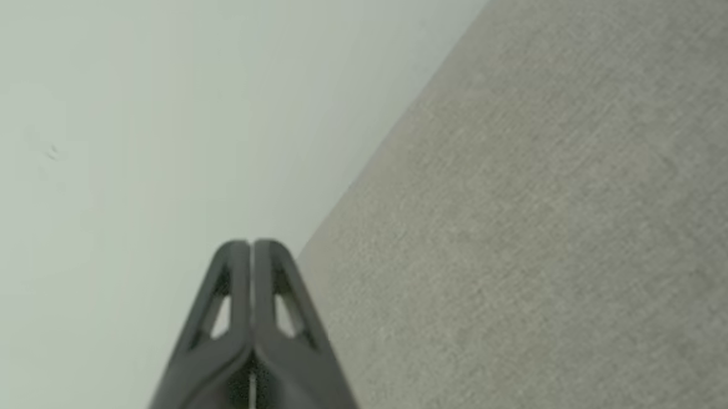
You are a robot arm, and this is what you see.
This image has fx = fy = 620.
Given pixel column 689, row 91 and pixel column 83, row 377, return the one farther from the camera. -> pixel column 83, row 377
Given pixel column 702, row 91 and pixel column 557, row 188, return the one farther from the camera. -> pixel column 557, row 188
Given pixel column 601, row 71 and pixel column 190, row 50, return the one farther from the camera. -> pixel column 190, row 50
